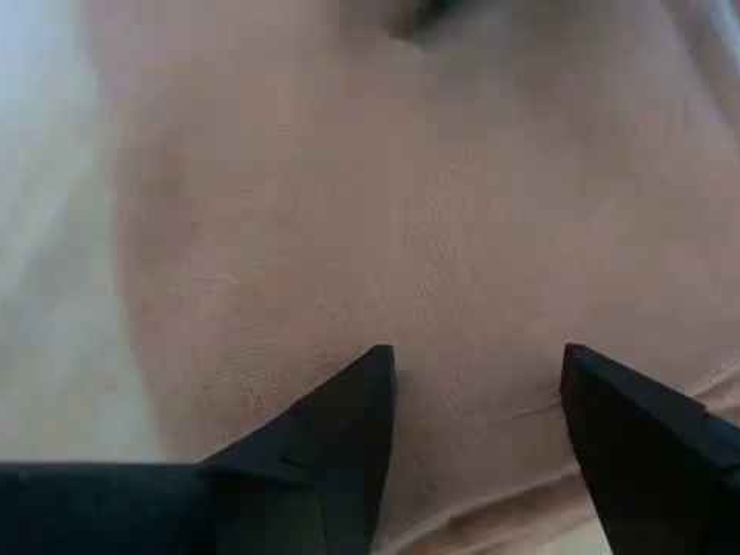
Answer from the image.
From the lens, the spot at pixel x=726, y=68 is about 12.8cm away.
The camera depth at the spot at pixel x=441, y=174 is 12.9cm.
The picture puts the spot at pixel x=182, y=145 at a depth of 13.5cm.
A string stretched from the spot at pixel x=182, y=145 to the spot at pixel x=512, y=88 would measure 8.8cm.
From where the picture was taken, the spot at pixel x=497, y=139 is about 13.0cm away.
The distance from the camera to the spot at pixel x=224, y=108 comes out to 13.6cm.
